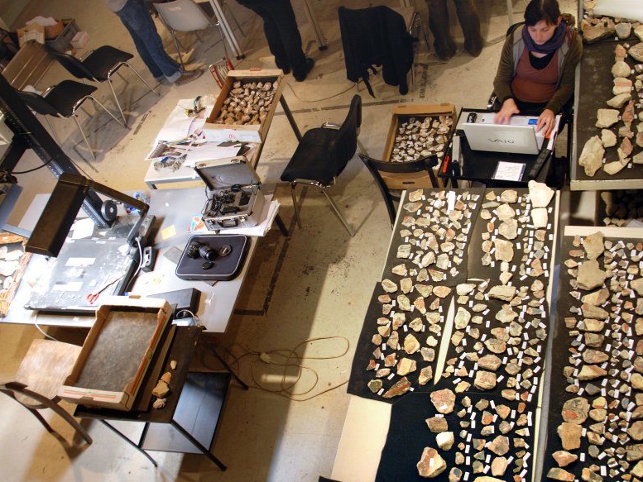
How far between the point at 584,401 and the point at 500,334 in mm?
422

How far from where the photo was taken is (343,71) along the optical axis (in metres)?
5.34

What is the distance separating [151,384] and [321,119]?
10.1 feet

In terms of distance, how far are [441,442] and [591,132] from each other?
188cm

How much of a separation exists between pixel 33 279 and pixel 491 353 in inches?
121

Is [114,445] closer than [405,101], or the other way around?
[114,445]

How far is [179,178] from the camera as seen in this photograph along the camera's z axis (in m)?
3.90

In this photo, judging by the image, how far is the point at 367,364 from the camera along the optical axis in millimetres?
2430

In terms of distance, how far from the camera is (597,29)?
3247 millimetres

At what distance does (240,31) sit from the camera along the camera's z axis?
6.30 m

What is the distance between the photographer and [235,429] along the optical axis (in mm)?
3359

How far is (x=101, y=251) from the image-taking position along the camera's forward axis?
144 inches

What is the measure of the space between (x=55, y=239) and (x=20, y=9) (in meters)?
6.99

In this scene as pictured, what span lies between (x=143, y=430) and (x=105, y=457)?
452mm

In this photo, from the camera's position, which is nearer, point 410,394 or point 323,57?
point 410,394

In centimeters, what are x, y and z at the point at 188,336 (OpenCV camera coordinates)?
(-74, 53, 293)

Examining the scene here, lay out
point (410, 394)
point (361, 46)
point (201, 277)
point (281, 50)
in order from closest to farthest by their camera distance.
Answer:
point (410, 394)
point (201, 277)
point (361, 46)
point (281, 50)

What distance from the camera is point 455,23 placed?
5316 millimetres

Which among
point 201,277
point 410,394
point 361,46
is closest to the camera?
point 410,394

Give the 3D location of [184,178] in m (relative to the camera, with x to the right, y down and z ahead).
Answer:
(-1.01, -0.47, 3.89)

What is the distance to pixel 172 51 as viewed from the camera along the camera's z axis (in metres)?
6.33

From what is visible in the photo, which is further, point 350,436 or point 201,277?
point 201,277

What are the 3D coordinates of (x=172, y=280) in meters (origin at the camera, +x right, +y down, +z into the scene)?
(-0.96, 0.25, 3.39)
